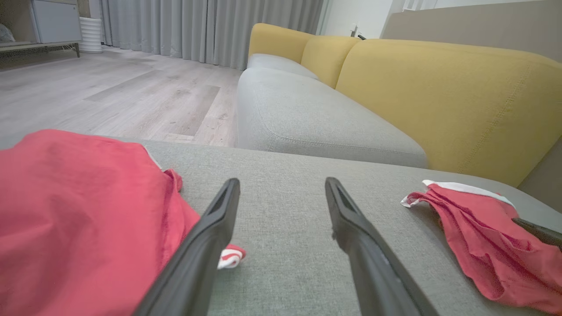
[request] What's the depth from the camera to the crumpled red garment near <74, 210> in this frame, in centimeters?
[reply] About 12.9 cm
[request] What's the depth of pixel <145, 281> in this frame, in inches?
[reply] About 4.7 in
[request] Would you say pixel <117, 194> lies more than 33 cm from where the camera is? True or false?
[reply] False
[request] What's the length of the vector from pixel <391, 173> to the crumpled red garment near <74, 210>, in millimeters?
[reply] About 408 mm
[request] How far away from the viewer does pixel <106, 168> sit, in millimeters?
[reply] About 176 mm
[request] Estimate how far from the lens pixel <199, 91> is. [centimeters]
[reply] About 185.9 cm
